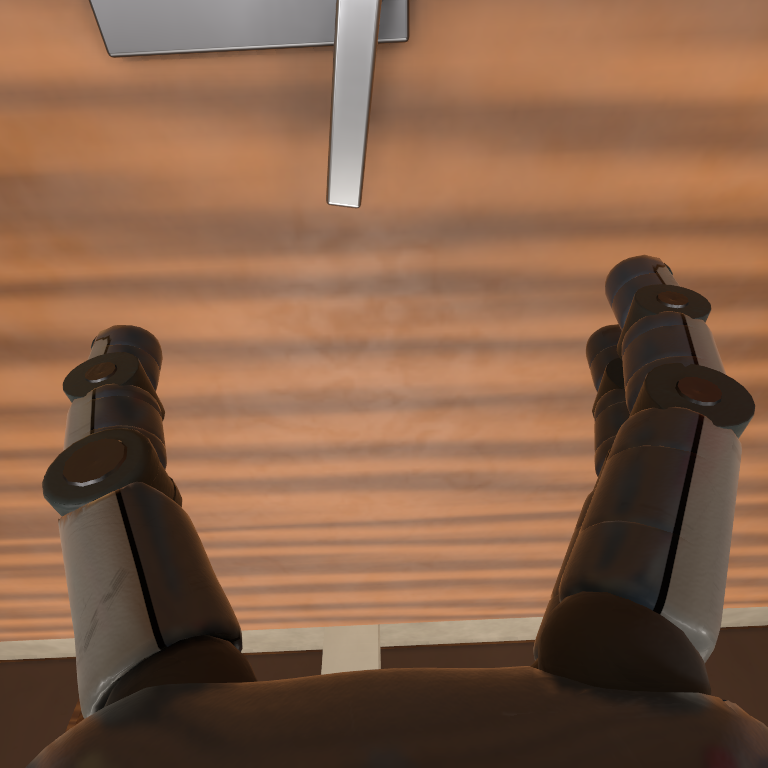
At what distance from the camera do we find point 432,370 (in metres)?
0.329

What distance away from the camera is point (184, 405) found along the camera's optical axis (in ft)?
1.132

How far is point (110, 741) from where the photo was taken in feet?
0.128

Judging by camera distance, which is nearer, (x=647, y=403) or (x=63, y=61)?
(x=647, y=403)

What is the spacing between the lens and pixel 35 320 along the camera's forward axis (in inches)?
11.53

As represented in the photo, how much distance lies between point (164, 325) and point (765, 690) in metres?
3.486

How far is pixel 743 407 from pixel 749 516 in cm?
53.2

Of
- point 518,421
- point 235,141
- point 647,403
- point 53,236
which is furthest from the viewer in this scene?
point 518,421

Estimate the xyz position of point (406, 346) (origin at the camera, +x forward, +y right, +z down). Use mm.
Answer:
(315, 16, -26)

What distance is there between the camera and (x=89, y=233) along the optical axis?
0.843 ft

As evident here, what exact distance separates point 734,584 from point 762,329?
1.392 feet

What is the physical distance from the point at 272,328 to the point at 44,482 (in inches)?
9.21

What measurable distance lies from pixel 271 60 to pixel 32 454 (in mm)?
358

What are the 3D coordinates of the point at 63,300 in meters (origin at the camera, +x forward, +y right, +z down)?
(0.284, -0.200, -0.052)

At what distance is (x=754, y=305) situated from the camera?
11.83 inches

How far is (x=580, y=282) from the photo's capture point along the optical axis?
0.938ft

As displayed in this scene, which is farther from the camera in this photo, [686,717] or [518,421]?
[518,421]

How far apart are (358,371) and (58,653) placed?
11.118 feet

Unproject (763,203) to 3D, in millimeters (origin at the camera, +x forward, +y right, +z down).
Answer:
(256, 214, -102)

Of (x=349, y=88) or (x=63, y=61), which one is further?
(x=63, y=61)

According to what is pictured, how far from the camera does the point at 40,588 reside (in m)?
0.526

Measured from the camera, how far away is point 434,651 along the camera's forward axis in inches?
106.14

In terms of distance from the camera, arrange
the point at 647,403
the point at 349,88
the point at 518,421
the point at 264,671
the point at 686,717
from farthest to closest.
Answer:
1. the point at 264,671
2. the point at 518,421
3. the point at 349,88
4. the point at 647,403
5. the point at 686,717
